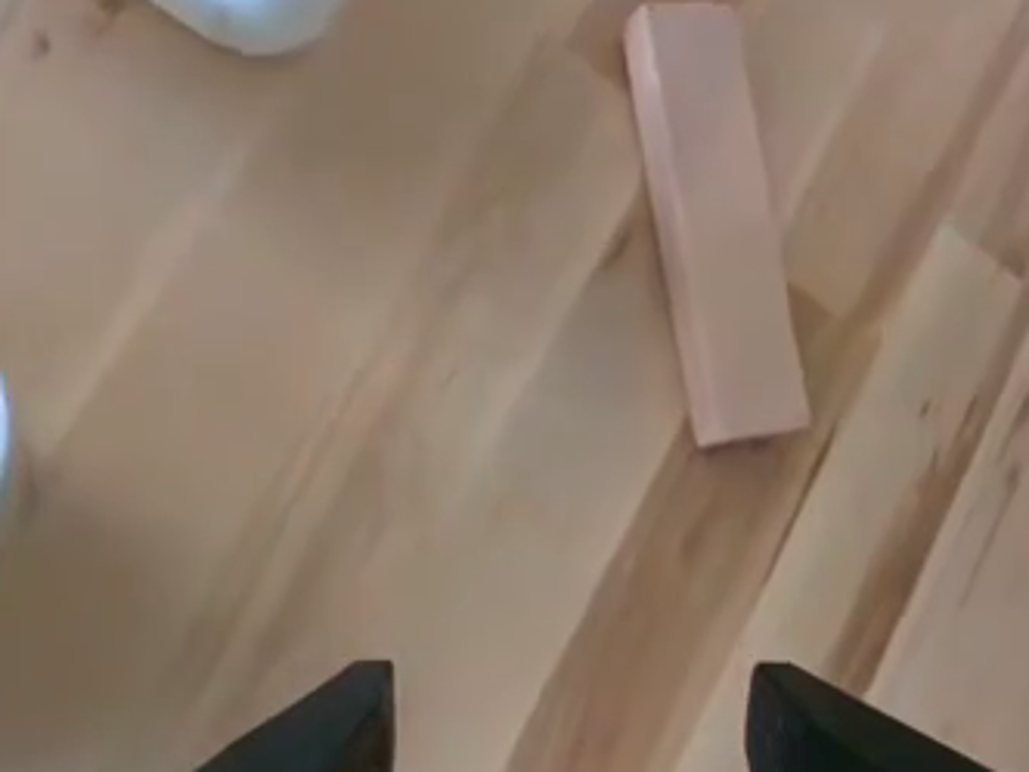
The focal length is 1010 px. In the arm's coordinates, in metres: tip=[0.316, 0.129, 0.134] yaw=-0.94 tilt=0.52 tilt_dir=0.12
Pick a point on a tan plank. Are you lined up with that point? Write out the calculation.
Tan plank: at (717, 224)
Spot straight below the gripper: (381, 672)
Gap right in the image ~ 0.088 m
Gap up in the image ~ 0.120 m
Image right, in the arm's axes = (cos(yaw), sin(yaw)) = (cos(-0.94), sin(-0.94)) = (0.590, -0.808)
Image up, in the arm's axes = (-sin(yaw), cos(yaw)) = (0.808, 0.590)
Move = gap right * image right + gap up * image up = 0.088 * (0.590, -0.808) + 0.120 * (0.808, 0.590) = (0.149, 0.000) m
Goal = tip + move = (0.316, 0.129) + (0.149, 0.000) = (0.465, 0.129) m
Distance to move = sqrt(0.149**2 + 0.000**2) = 0.149 m
Lined up (within 0.02 m)? 0.149 >= 0.02, so no
